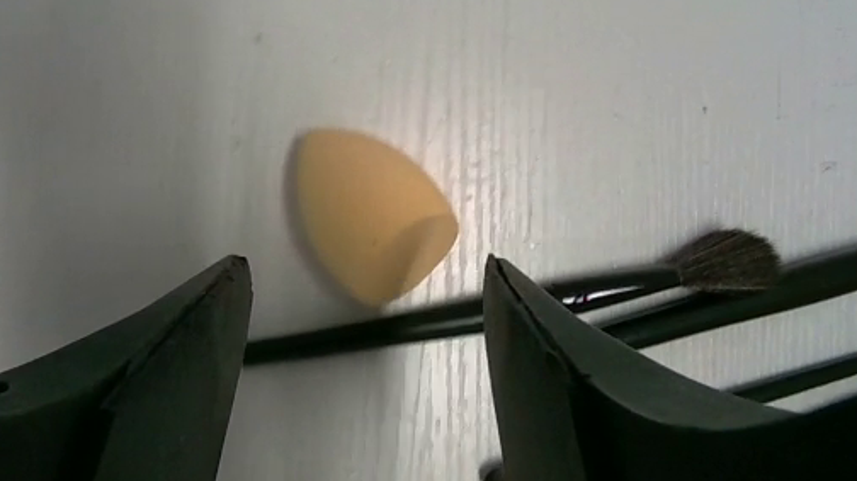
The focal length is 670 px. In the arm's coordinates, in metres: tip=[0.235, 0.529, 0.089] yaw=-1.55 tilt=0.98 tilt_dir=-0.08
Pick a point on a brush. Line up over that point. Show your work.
Brush: at (730, 260)
Going straight down, the gripper lands at: (350, 269)
Error right in the picture: about 0.127 m
Error up in the picture: about 0.003 m
Picture right, in the arm's axes = (cos(yaw), sin(yaw)) = (cos(-1.55), sin(-1.55)) = (0.021, -1.000)
Picture up, in the arm's axes = (-sin(yaw), cos(yaw)) = (1.000, 0.021)
Move = error right * picture right + error up * picture up = 0.127 * (0.021, -1.000) + 0.003 * (1.000, 0.021) = (0.006, -0.127) m
Target = tip + move = (0.235, 0.529) + (0.006, -0.127) = (0.241, 0.402) m
Distance to move = sqrt(0.006^2 + (-0.127)^2) = 0.127 m
Lined up before the move (within 0.02 m)? 0.127 >= 0.02, so no
